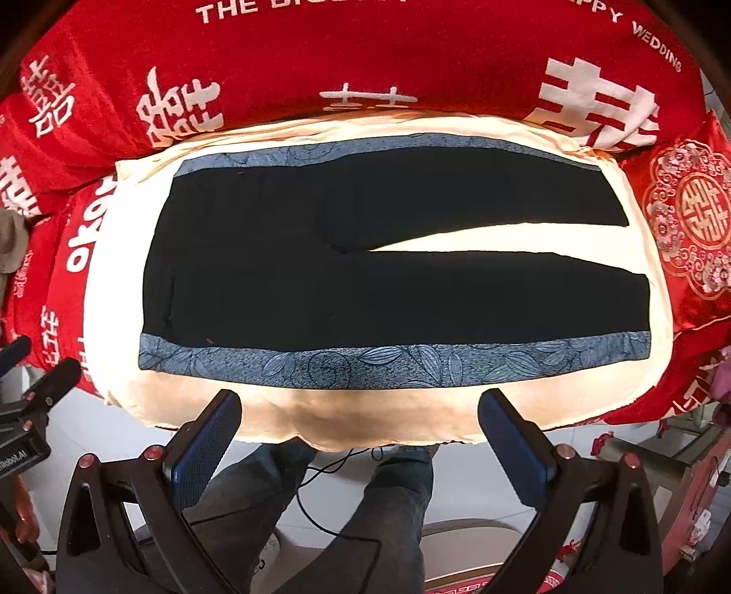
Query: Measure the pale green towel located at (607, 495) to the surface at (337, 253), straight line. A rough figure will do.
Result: The camera can't see the pale green towel from here.
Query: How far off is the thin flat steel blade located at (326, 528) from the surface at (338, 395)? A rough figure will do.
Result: This image doesn't seem to have a thin flat steel blade in it.
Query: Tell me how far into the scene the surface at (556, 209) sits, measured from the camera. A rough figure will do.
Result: 0.33 m.
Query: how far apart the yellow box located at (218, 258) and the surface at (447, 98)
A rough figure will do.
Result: No yellow box in view, so I can't say.
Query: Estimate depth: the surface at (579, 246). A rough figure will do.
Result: 0.32 m.
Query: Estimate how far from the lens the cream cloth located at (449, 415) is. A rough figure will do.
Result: 0.32 m.
